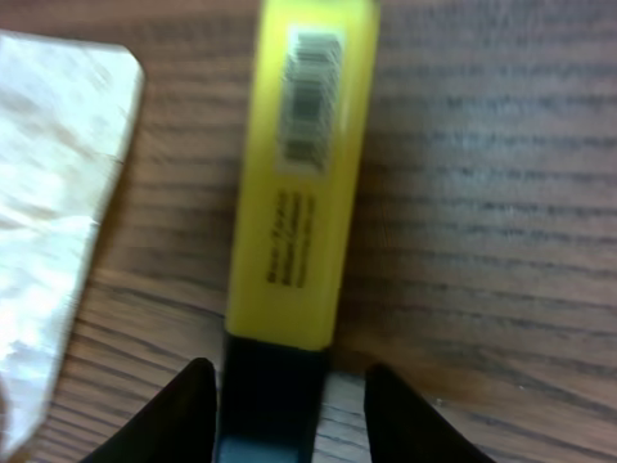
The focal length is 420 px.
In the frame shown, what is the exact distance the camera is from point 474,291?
100 mm

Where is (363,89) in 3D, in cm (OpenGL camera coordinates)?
(1.1, 3.0, -8.7)

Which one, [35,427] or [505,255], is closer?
[505,255]

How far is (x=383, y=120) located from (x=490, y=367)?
0.211 feet

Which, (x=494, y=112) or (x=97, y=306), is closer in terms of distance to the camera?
(x=494, y=112)

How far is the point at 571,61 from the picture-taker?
0.301 ft

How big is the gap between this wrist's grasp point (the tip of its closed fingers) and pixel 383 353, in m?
0.024

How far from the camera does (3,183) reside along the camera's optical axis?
98 mm

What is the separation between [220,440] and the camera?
0.308 feet

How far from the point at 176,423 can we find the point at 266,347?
0.090 ft

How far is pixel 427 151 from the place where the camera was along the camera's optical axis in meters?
0.098

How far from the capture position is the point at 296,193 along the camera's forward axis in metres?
0.086

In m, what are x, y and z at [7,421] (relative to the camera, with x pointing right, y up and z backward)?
(-0.086, -0.054, -0.115)

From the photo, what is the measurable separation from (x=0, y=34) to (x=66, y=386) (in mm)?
101

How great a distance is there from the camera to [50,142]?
0.333 feet

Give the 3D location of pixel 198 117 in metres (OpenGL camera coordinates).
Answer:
(-0.028, 0.029, -0.105)

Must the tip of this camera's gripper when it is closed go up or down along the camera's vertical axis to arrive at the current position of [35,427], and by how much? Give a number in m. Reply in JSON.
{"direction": "down", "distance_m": 0.024}

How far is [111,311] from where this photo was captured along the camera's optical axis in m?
0.115

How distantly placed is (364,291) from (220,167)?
0.048 meters

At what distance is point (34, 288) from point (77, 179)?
0.030 metres

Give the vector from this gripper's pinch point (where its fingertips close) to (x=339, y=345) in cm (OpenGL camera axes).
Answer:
(1.1, 0.6, -1.1)

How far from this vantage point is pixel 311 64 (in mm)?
84

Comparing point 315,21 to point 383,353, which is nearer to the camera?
point 315,21

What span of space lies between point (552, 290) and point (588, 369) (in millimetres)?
21

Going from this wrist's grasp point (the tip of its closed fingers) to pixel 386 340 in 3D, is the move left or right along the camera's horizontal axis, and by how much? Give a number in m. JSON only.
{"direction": "right", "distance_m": 0.023}
